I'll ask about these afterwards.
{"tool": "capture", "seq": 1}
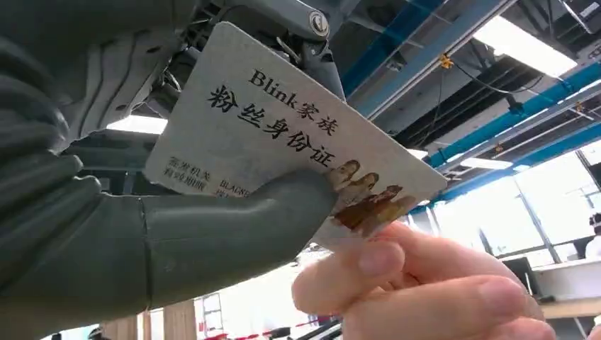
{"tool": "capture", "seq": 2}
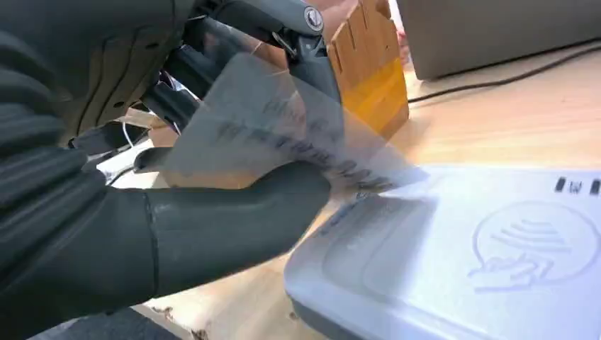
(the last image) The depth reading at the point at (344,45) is 0.22m.
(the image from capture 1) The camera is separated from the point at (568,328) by 2.05m.
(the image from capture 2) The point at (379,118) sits 0.27m from the camera.
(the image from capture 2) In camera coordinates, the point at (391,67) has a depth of 0.28m.
